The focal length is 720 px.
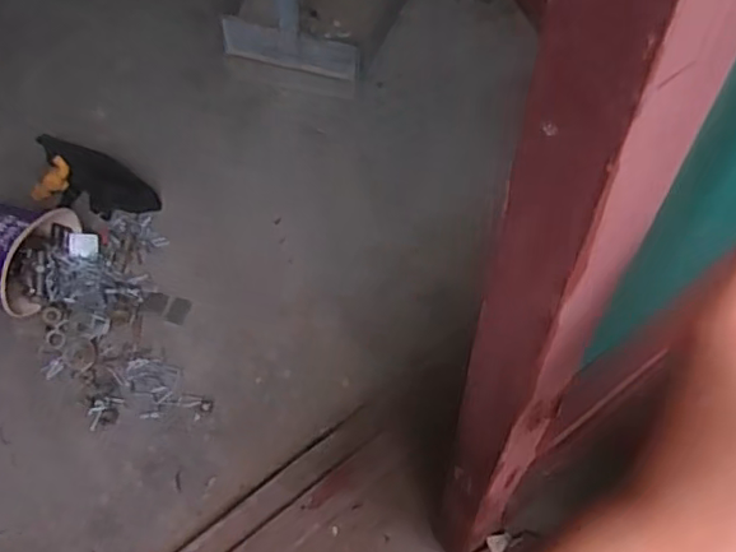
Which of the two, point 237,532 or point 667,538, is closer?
point 667,538

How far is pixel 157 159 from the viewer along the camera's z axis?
108.7 cm

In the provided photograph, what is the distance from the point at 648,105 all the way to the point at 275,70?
3.242 ft

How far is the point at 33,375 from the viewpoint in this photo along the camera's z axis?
894 millimetres

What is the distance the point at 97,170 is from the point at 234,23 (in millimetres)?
327

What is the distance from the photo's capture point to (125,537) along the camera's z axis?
79.6cm

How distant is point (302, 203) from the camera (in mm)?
1023

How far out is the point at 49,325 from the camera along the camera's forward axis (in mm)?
915

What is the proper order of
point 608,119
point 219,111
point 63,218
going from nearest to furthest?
point 608,119 → point 63,218 → point 219,111

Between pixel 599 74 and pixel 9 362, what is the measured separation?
888mm

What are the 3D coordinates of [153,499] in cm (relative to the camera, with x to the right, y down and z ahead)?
(-25.0, 26.0, 81.2)

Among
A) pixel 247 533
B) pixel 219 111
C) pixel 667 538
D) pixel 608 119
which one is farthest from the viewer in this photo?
pixel 219 111

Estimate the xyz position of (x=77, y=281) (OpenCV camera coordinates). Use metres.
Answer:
(-0.392, 0.009, 0.949)

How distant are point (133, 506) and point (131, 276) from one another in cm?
30.8

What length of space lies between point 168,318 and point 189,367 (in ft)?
0.261

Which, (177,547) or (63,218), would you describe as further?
(63,218)

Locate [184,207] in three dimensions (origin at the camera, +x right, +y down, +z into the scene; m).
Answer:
(-0.266, -0.097, 1.025)

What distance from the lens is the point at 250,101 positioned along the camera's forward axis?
1.118 m

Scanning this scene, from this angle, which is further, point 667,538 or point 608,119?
point 667,538

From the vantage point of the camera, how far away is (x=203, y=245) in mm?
998

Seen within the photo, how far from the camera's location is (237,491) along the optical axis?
2.639 ft

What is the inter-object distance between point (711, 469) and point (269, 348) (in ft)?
2.320

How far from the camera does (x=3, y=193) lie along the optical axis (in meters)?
1.096
